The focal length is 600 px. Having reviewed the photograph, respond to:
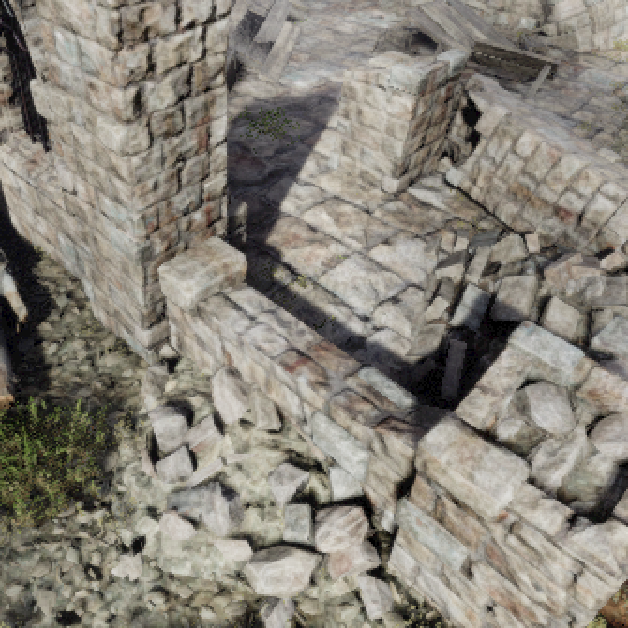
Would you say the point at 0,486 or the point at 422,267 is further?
the point at 422,267

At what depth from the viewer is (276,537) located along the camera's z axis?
5.74 m

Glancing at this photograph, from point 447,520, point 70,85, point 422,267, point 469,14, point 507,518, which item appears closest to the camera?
point 507,518

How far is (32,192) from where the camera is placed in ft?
26.6

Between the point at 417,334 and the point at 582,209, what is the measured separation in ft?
10.0

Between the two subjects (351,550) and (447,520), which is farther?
(351,550)

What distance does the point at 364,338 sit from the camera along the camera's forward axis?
774cm

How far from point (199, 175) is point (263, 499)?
3317 mm

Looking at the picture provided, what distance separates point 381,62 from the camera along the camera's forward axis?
9699mm

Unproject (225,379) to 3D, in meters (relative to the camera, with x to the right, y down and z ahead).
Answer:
(-0.99, 0.69, 6.51)

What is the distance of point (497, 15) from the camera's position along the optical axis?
55.3 feet

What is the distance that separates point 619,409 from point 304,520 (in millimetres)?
2656

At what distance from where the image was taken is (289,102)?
12547mm

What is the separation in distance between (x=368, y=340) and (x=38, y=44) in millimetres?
5283

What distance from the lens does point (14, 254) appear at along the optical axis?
891cm

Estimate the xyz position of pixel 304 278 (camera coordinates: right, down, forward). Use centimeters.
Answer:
(-18, -51, 827)

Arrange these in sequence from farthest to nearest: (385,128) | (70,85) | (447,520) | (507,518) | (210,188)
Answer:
(385,128) → (210,188) → (70,85) → (447,520) → (507,518)

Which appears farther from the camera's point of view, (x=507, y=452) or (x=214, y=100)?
(x=214, y=100)

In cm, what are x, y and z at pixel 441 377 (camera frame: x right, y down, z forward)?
(137, 68, 725)

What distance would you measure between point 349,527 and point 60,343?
14.1ft

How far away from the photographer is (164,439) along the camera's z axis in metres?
6.11

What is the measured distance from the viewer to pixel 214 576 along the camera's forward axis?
5528 millimetres

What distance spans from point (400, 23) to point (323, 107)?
4496 mm
